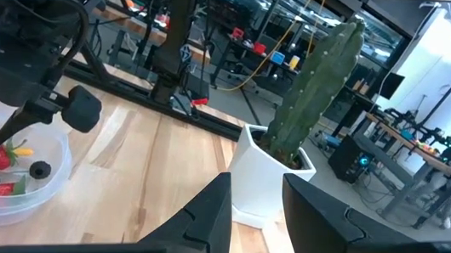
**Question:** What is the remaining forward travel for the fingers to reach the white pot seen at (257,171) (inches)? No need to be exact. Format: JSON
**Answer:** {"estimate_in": 12}

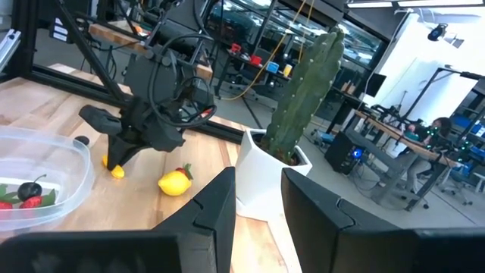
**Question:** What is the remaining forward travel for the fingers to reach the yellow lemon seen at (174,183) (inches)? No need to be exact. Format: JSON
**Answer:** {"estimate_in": 11}

